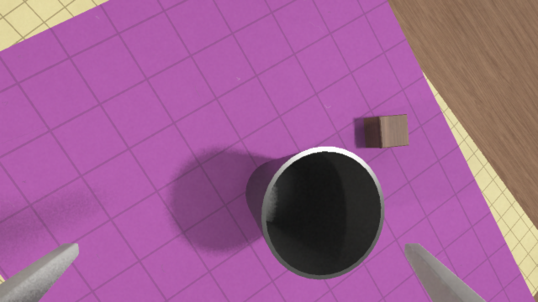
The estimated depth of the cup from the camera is 34.4 centimetres.
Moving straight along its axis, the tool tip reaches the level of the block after 24.4 centimetres.
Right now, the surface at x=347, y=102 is 28.8 centimetres from the gripper tips.
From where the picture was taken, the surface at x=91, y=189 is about 32.1 centimetres away.
